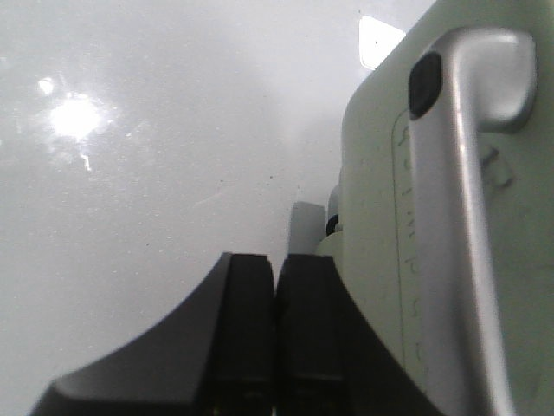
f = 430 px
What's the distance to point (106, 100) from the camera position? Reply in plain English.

I'd estimate 0.308 m.

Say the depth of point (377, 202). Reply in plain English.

0.194 m, roughly.

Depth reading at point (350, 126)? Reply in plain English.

Its depth is about 0.228 m.

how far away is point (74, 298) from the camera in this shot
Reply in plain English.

I'd estimate 0.263 m.

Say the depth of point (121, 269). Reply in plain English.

Maybe 0.280 m.

